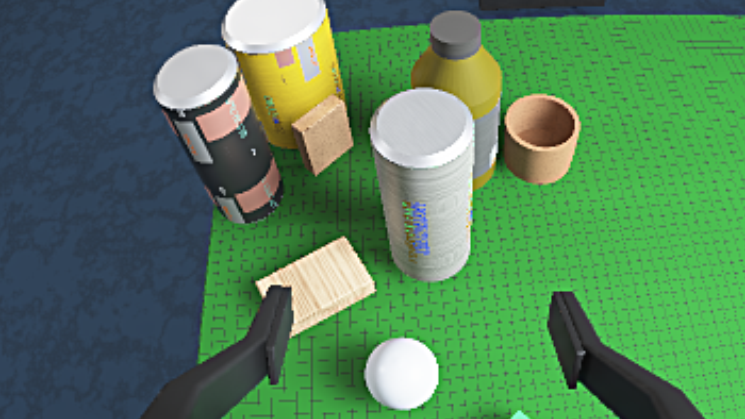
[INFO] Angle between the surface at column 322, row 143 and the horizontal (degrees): 90
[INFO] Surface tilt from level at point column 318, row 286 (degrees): 0
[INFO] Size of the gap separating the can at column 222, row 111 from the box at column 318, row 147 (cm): 2
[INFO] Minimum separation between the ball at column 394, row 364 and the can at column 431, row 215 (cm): 5
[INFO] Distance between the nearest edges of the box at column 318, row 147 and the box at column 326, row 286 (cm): 7
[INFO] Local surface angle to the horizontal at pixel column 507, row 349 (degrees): 0
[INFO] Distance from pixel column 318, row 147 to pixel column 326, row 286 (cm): 11
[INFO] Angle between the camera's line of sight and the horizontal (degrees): 57
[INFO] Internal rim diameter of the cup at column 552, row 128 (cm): 5
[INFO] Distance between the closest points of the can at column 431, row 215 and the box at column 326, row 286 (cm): 2
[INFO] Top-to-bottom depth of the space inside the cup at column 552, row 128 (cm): 3
